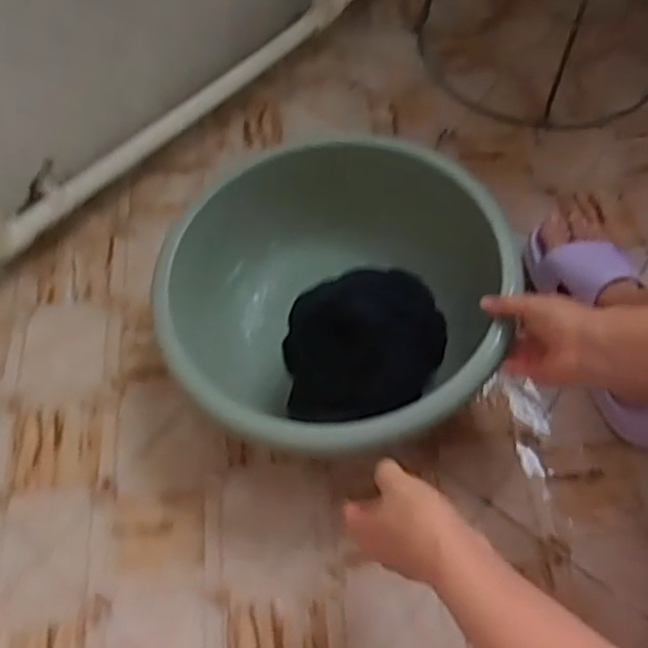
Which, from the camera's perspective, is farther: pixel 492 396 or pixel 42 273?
pixel 42 273

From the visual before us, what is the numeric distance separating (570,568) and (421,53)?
0.703m

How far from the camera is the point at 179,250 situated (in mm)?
735

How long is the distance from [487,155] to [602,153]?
0.147 m

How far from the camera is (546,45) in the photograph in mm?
985

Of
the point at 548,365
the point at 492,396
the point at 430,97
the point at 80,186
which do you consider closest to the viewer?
the point at 548,365

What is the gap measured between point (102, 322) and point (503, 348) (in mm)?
442

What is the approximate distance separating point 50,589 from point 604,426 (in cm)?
55.5

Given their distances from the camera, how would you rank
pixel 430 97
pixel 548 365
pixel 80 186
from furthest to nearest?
pixel 430 97
pixel 80 186
pixel 548 365

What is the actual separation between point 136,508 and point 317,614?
7.86 inches

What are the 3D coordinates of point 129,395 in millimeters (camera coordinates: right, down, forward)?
(-202, 72, 731)

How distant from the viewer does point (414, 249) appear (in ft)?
2.623

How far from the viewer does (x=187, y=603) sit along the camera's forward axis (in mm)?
642

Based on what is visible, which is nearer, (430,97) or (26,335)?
(26,335)

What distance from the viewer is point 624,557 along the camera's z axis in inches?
25.22

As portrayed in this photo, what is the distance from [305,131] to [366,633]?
1.956 ft

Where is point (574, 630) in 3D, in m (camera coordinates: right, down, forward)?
(0.133, 0.161, 0.367)

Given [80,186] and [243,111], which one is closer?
[80,186]

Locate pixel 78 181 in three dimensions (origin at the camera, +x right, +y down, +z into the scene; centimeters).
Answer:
(-27.9, -16.5, 78.6)

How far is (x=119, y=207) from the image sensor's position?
2.758 feet

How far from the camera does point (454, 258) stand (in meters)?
0.790

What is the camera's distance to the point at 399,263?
802mm

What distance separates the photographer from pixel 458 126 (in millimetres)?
891
